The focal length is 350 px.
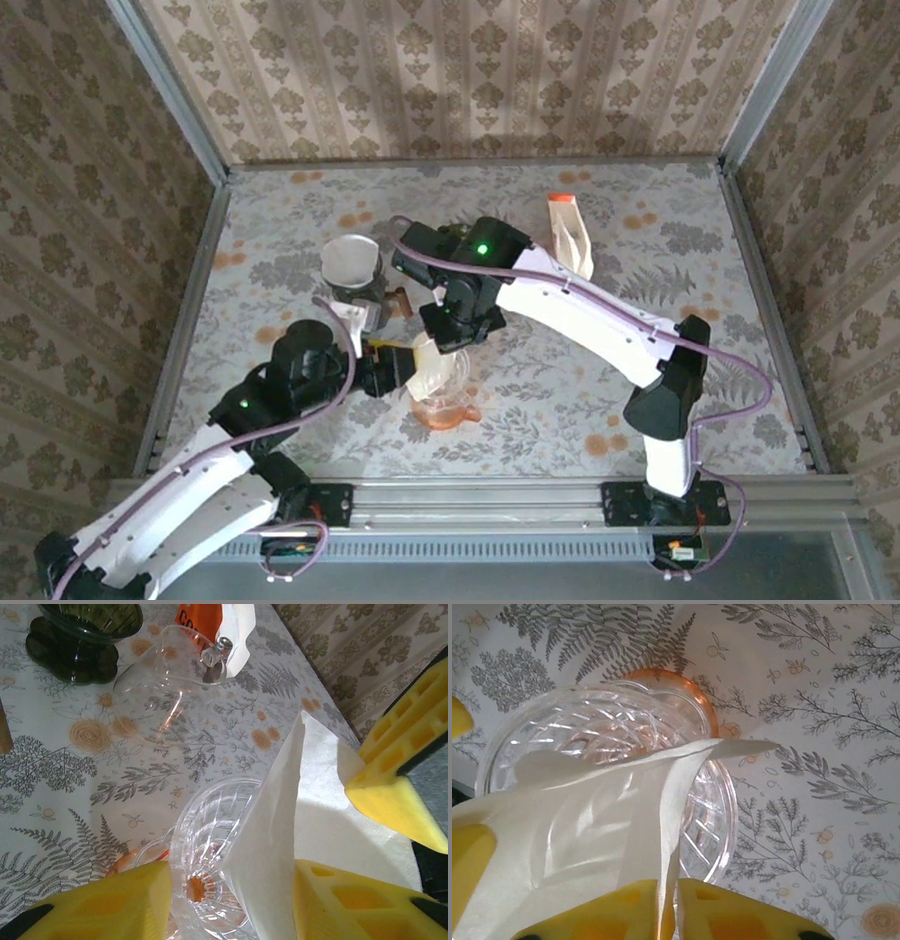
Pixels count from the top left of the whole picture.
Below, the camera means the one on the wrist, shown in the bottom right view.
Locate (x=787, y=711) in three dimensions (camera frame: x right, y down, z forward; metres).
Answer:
(0.088, -0.048, 0.276)

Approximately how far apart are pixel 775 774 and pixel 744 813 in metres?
0.044

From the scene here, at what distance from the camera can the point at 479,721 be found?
0.303 metres

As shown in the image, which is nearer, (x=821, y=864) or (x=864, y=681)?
(x=864, y=681)

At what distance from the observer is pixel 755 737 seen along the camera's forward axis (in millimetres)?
286

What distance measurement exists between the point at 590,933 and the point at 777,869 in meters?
0.284

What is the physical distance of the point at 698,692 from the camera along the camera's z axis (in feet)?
0.907

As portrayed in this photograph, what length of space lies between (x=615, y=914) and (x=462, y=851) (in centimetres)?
4.6

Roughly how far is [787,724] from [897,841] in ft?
0.469

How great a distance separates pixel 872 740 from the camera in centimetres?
27.8

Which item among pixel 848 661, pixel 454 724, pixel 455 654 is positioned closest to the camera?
pixel 454 724

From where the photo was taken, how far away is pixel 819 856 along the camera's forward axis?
31.7 centimetres

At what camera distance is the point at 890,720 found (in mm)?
271

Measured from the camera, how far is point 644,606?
10.19 inches

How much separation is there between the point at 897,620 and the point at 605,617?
21.4 centimetres

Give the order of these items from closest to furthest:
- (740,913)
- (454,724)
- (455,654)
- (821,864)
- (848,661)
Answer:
(740,913) → (454,724) → (848,661) → (455,654) → (821,864)

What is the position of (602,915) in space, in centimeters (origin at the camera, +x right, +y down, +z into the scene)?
(-1.5, 2.9, 7.1)

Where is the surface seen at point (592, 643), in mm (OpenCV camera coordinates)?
(-67, -102, 272)

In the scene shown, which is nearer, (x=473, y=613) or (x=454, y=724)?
(x=454, y=724)

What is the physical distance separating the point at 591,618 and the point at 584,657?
0.100 feet

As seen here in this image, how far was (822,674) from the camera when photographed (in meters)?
0.264

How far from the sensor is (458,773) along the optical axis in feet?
1.061

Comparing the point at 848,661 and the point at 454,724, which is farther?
the point at 848,661
